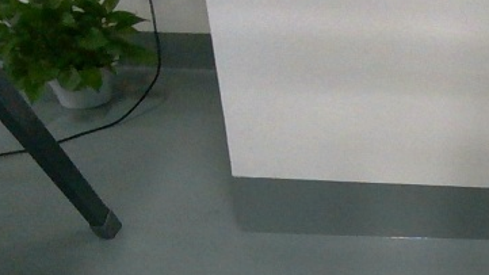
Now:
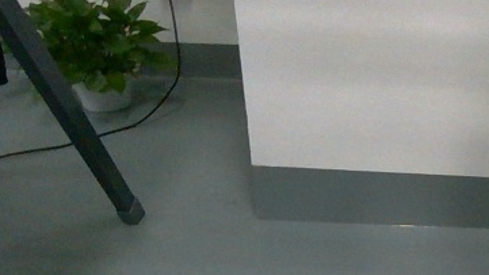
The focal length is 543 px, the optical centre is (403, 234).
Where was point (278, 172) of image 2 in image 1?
[261, 183]
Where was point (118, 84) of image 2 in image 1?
[94, 81]
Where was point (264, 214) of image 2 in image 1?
[248, 226]
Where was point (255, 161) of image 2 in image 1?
[235, 172]
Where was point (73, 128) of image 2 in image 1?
[35, 143]
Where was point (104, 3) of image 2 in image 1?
out of view
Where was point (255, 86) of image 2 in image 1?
[233, 93]
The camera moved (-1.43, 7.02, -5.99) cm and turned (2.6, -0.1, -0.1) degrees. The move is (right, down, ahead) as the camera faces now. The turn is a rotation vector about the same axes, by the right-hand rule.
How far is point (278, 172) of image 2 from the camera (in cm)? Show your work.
Same point in image 1: (261, 183)
Lens distortion: small
Without the rotation = (261, 183) rotated by (-2.6, 0.1, 0.1) degrees = (263, 208)
Disparity in y = 208 - 172 = 36 px
Pixels from centre = 208 - 234 = -26 px
Depth = (focal length * move down - pixels from centre * move ahead) / disparity = (543 * 7.02 - (-26) * (-5.99)) / 36 = (3811.86 - 155.74) / 36 = 3656.12 / 36 = 101.6 cm
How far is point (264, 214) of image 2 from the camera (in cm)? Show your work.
Same point in image 1: (248, 226)
Lens distortion: small
Without the rotation = (248, 226) rotated by (-2.6, 0.1, 0.1) degrees = (249, 250)
Disparity in y = 250 - 214 = 36 px
Pixels from centre = 250 - 234 = 16 px
Depth = (focal length * move down - pixels from centre * move ahead) / disparity = (543 * 7.02 - 16 * (-5.99)) / 36 = (3811.86 - (-95.84)) / 36 = 3907.7 / 36 = 108.5 cm
